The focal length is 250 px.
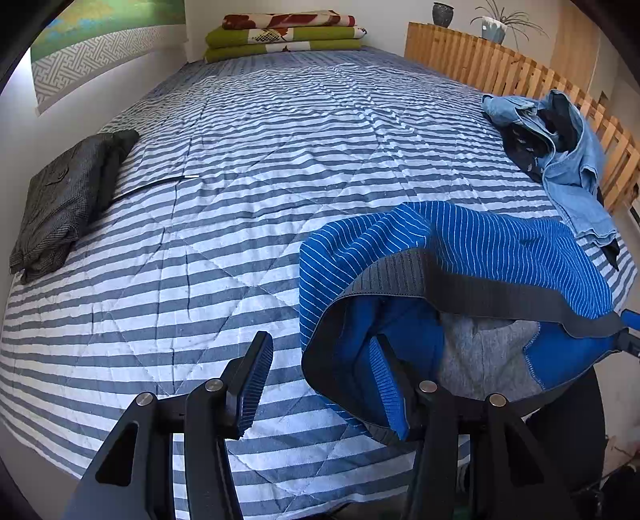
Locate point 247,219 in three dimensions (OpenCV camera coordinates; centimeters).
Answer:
(-6.8, -4.9, 21.5)

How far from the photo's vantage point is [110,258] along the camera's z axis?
191mm

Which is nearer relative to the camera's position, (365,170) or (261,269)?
(261,269)

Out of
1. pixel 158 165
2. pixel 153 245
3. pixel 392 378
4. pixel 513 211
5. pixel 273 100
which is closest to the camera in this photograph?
pixel 392 378

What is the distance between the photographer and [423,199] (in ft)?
0.77

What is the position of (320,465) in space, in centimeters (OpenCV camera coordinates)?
(-0.1, 11.6, 11.5)

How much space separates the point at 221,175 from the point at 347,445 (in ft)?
0.93

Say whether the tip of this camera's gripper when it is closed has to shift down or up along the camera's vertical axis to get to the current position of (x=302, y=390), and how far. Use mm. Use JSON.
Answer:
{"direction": "down", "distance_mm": 39}

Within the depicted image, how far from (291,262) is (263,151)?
17.7 centimetres

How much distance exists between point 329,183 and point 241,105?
0.32 meters

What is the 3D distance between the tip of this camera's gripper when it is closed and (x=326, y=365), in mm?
18

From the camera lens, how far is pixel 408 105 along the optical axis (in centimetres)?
39.4

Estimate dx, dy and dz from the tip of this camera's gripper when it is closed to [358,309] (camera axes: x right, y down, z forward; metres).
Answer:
(0.022, -0.013, 0.011)

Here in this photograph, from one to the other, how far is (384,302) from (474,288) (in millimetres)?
72

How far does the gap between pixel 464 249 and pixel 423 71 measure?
107.8cm

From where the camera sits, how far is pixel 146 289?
17.4 cm

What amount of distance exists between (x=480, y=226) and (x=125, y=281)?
0.32 m

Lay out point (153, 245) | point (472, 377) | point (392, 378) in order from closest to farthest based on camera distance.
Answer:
point (392, 378) → point (472, 377) → point (153, 245)

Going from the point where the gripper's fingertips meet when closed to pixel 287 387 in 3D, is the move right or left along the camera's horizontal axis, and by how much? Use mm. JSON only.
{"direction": "left", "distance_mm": 21}

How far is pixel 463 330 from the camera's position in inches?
5.77

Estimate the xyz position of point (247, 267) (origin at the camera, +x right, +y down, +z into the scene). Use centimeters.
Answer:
(-5.8, -0.4, 18.8)

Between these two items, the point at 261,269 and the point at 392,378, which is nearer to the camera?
the point at 392,378

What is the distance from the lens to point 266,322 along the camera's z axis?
0.541ft

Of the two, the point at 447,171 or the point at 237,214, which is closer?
the point at 237,214

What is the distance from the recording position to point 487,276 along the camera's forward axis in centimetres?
16.1

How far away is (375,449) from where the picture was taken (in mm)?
119

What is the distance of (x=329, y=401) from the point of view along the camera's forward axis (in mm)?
126
